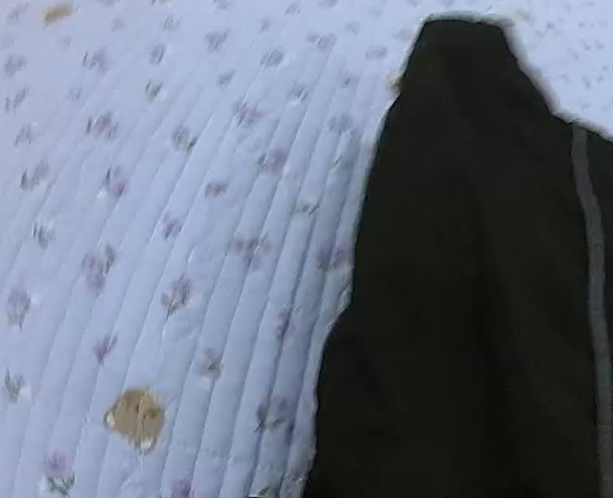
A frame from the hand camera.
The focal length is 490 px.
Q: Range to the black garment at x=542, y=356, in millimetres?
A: 147mm.
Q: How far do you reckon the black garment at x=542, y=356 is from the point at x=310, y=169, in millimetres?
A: 166mm.
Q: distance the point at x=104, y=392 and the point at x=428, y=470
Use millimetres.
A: 138mm.
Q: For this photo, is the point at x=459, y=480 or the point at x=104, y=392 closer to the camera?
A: The point at x=459, y=480.
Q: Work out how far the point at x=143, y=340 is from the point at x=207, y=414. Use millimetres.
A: 43mm.
